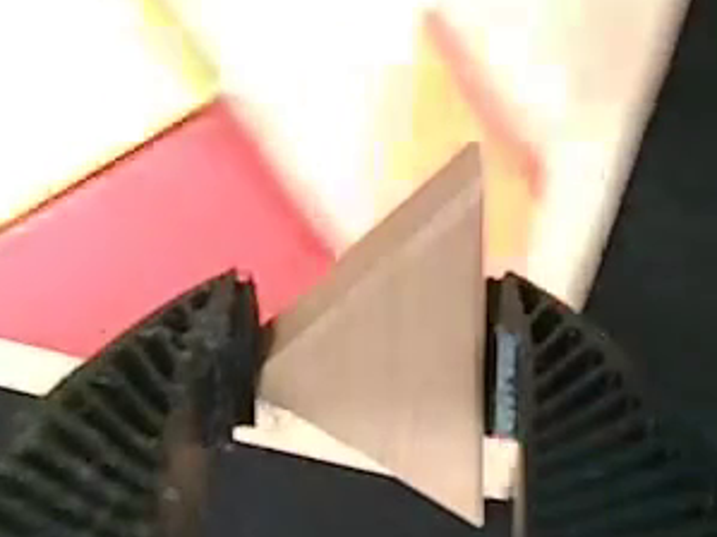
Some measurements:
[INFO] the point at (x=205, y=207) camera range: 17.7 cm
[INFO] the point at (x=243, y=176) distance from lens: 17.5 cm
[INFO] camera depth of the point at (x=562, y=82): 16.6 cm
[INFO] the point at (x=267, y=250) to the point at (x=205, y=207) straight line: 1.3 cm
[INFO] range the point at (x=109, y=183) to the point at (x=562, y=82): 7.4 cm
[INFO] depth to the point at (x=257, y=511): 21.3 cm
[INFO] the point at (x=109, y=183) z-depth: 17.6 cm
[INFO] the point at (x=267, y=250) range from camera: 18.1 cm
